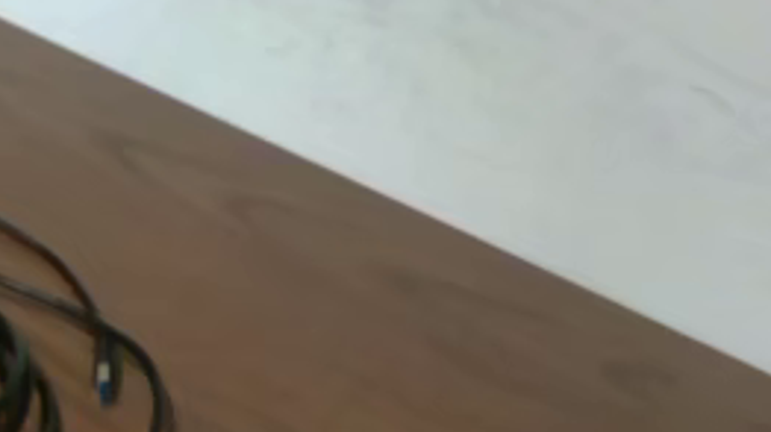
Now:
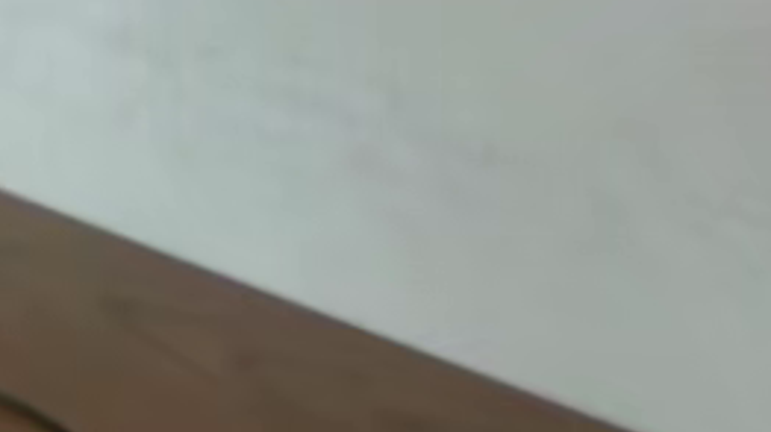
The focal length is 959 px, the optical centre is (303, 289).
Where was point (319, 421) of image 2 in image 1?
[315, 270]
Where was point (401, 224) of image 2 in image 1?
[413, 79]
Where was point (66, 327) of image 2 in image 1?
[58, 156]
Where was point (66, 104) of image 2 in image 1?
out of view
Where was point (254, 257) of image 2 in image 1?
[256, 103]
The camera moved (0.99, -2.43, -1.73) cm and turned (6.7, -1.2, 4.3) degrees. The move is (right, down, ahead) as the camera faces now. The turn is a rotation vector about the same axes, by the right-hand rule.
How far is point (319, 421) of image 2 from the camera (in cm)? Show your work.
In image 1: (315, 270)
Lens distortion: small
With the camera's turn undone = (315, 270) rotated by (-6.7, 1.2, -4.3) degrees = (338, 381)
Parallax in y = 381 - 421 = -40 px
Pixels from centre = 381 - 289 = 92 px
Depth = (focal length * move down - pixels from centre * move ahead) / parallax = (959 * (-2.43) - 92 * (-1.73)) / (-40) = (-2330.37 - (-159.16)) / (-40) = -2171.21 / (-40) = 54.3 cm
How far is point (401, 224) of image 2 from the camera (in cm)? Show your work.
In image 1: (413, 79)
Lens distortion: small
With the camera's turn undone = (413, 79) rotated by (-6.7, 1.2, -4.3) degrees = (419, 185)
Parallax in y = 185 - 224 = -39 px
Pixels from centre = 185 - 289 = -104 px
Depth = (focal length * move down - pixels from centre * move ahead) / parallax = (959 * (-2.43) - (-104) * (-1.73)) / (-39) = (-2330.37 - 179.92) / (-39) = -2510.29 / (-39) = 64.4 cm
